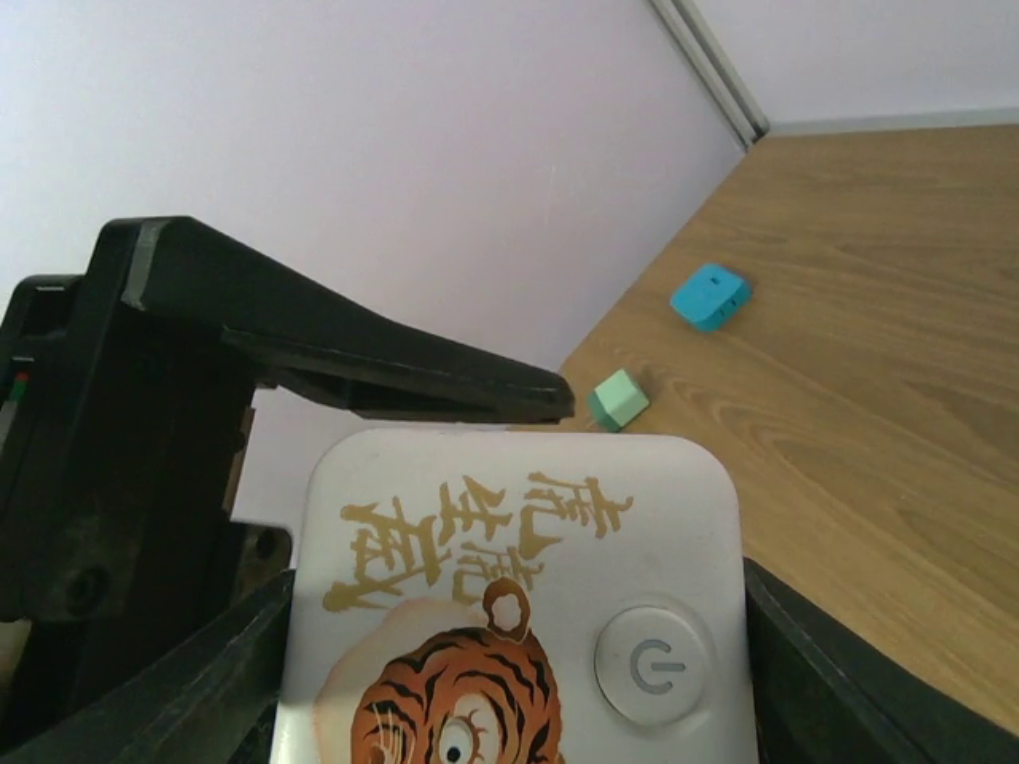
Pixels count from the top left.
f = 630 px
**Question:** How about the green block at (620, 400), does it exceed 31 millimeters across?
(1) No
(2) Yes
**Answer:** (2)

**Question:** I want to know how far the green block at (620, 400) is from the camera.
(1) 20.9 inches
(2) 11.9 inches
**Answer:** (1)

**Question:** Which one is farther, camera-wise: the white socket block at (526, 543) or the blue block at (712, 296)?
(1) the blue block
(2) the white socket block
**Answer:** (1)

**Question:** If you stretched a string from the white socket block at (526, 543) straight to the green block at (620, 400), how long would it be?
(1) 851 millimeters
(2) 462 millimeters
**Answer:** (2)

